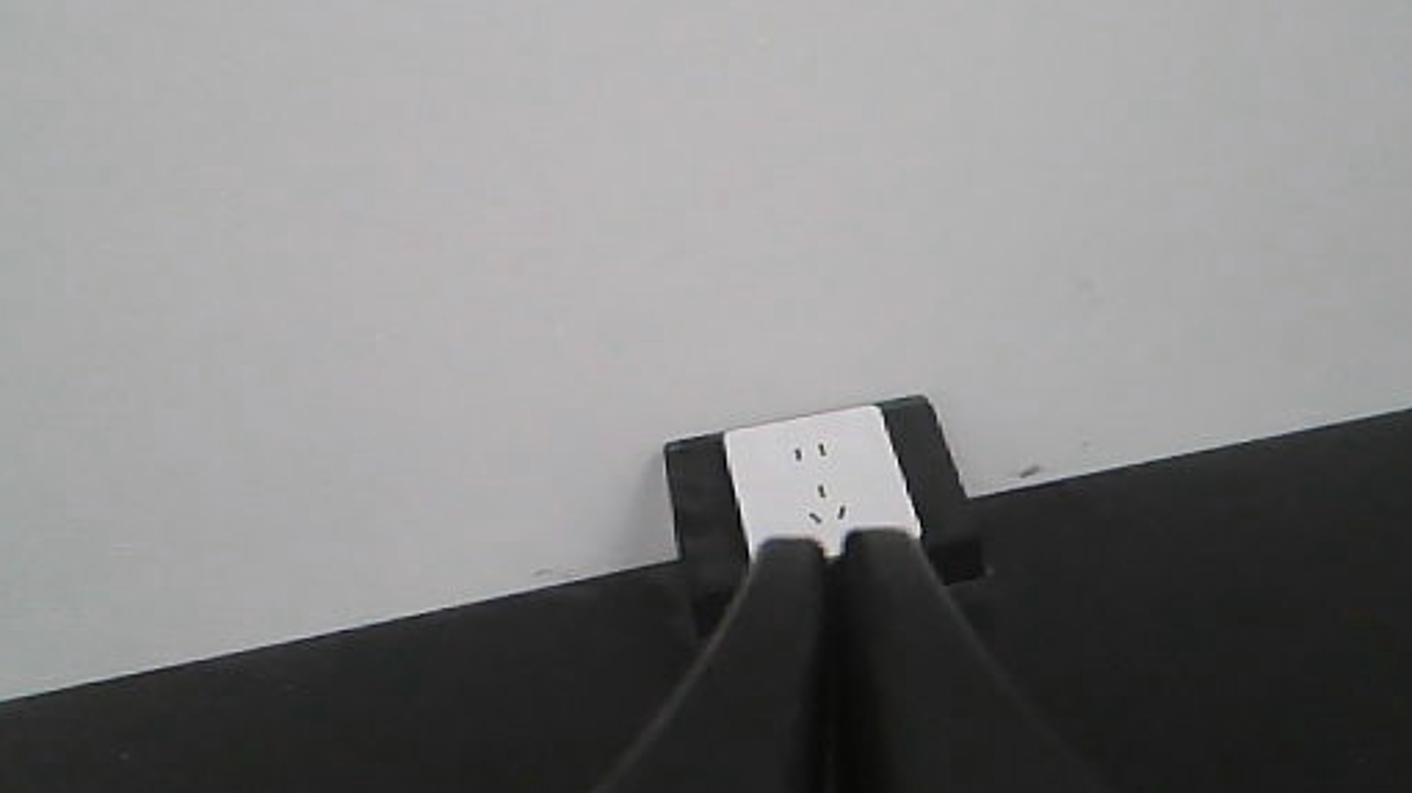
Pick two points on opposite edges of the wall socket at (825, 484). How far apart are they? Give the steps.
Physical size ≈ 8.7 cm
Opposite edges: (737, 501), (902, 470)
Size in pixels = √((902 - 737)² + (501 - 470)²) = 168 px
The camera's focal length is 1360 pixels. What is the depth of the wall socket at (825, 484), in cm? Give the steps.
Distance = focal length × physical size / size in pixels = 1360 × 8.7 / 168 = 70.4 cm
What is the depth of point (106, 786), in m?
0.61
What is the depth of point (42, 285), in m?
0.64
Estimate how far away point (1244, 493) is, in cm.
73.6
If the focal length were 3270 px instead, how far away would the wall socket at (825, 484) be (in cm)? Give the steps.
Distance = focal length × physical size / size in pixels = 3270 × 8.7 / 168 = 169.3 cm
